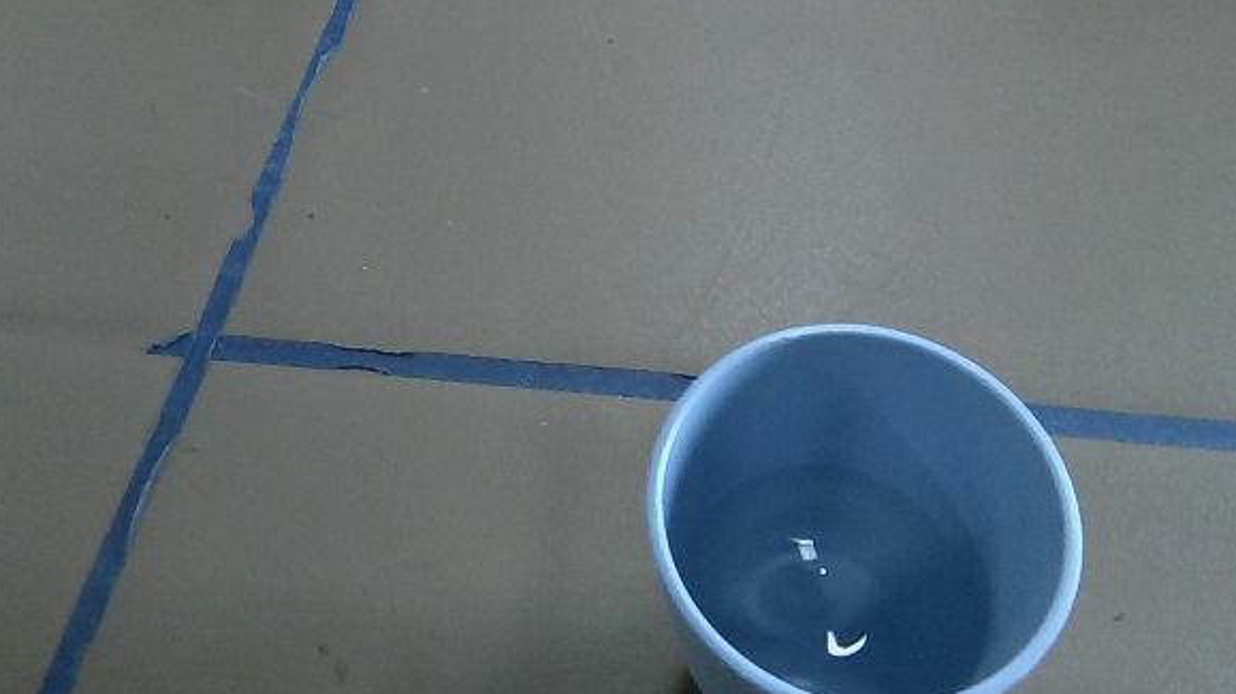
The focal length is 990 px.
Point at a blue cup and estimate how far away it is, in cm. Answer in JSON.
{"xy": [865, 528], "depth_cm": 25.1}
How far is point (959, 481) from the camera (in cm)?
21.5
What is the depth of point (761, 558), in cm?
26.5
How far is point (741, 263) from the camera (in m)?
0.340
